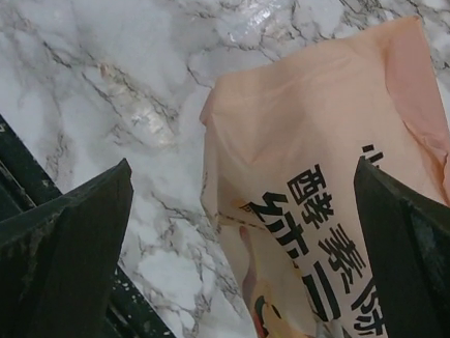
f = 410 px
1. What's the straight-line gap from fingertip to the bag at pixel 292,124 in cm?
3.0 cm.
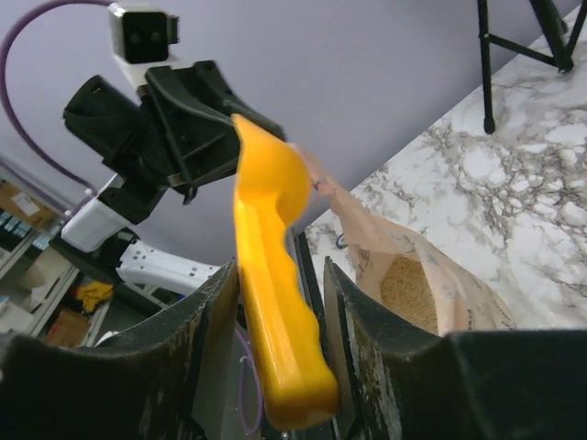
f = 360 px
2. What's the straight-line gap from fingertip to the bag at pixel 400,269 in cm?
34.3 cm.
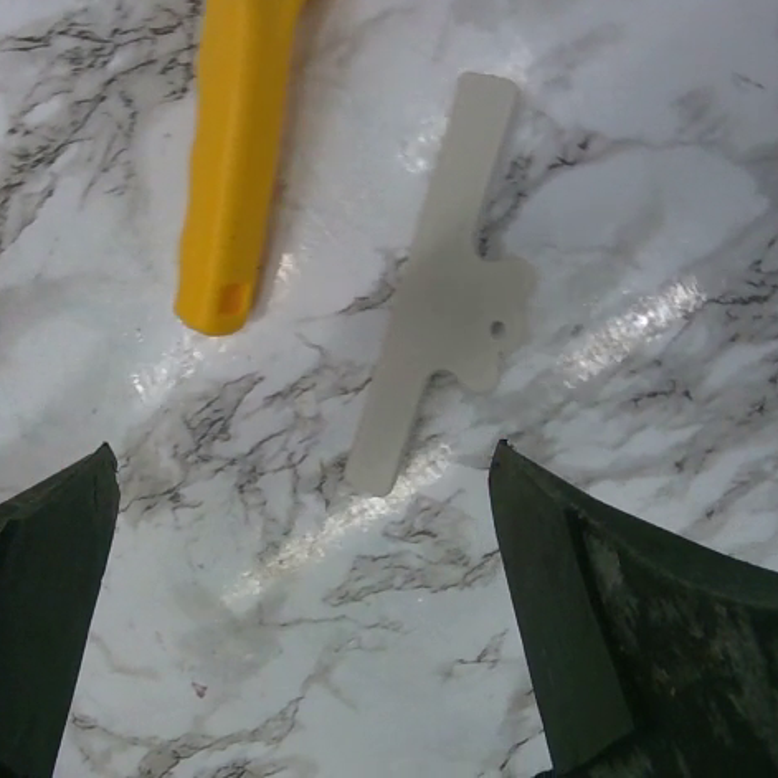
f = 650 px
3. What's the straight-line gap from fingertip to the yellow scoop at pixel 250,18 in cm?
13.1 cm.
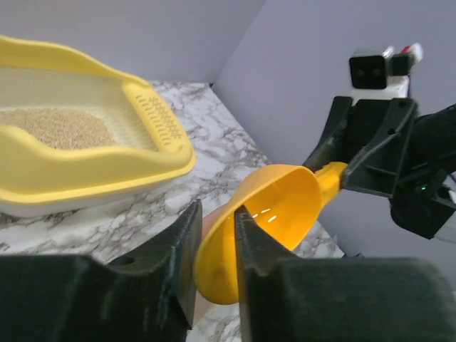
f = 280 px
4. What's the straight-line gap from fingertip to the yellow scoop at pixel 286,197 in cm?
6.1 cm.
